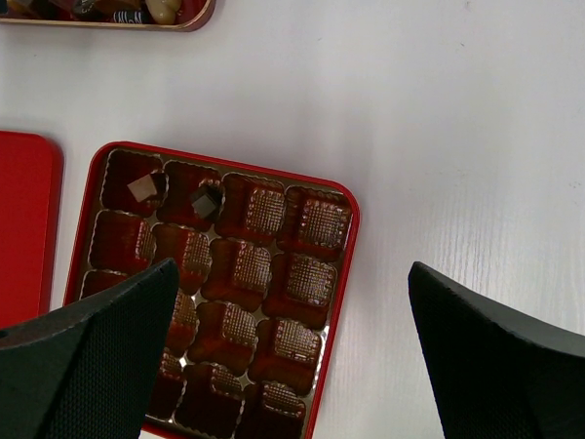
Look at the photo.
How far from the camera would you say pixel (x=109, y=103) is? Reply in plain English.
It's 32.1 centimeters away.
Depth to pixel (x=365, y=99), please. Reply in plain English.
Looks like 27.9 centimeters.
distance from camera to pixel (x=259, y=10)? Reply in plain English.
Approximately 29.7 centimeters.
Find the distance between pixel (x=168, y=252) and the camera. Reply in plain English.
About 27.9 centimeters.
